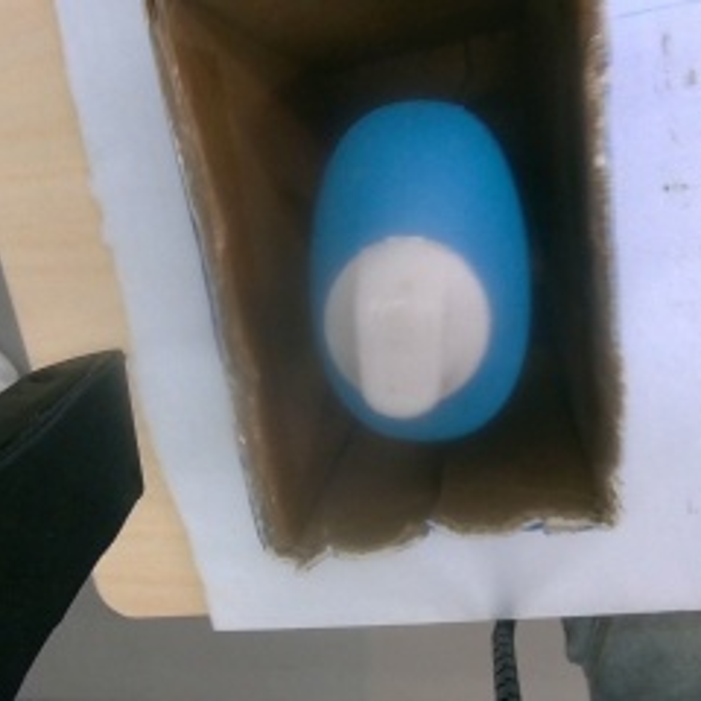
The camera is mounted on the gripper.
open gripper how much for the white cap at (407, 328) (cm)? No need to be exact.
~3 cm
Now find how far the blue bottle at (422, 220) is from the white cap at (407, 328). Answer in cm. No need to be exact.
~3 cm
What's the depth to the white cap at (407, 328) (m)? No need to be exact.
~0.12 m
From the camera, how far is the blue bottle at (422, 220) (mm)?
~131 mm
